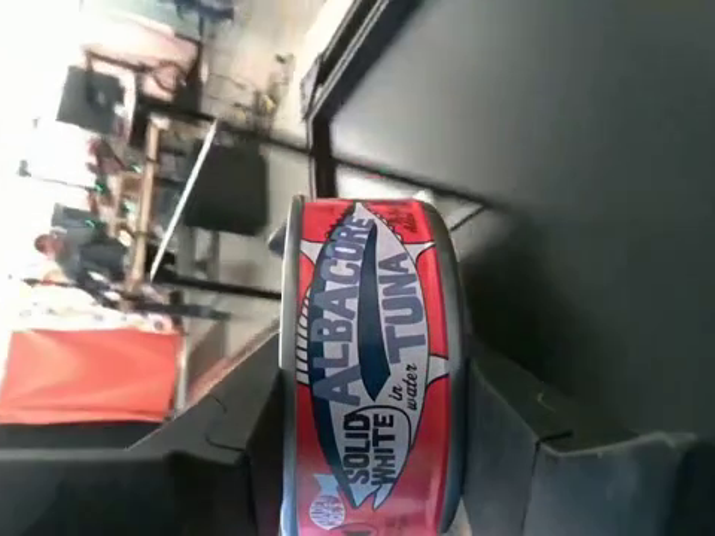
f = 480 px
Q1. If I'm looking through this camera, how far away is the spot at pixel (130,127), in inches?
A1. 156.9 in

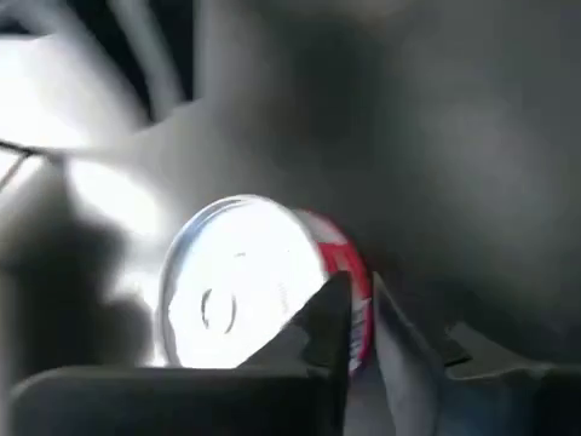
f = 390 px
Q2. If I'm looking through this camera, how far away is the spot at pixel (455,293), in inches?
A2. 5.0 in

